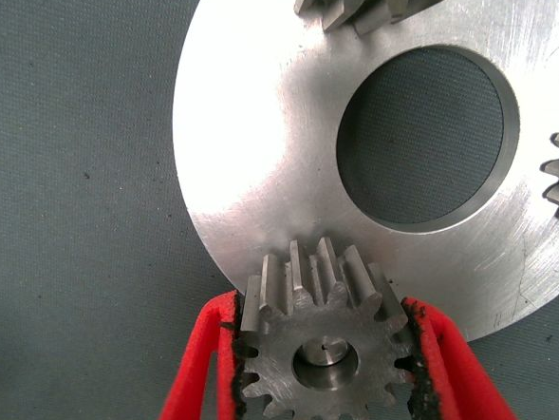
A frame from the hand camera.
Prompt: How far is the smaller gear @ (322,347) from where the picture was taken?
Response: Around 91mm.

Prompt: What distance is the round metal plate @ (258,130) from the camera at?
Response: 100mm.

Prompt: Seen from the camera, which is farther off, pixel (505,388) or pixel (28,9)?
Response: Pixel (505,388).

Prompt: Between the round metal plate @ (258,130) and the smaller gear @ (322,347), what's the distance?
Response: Around 58mm.

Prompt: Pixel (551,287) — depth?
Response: Close to 117mm.

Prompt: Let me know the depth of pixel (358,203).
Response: Its depth is about 113mm.

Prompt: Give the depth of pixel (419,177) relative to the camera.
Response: Maybe 112mm.

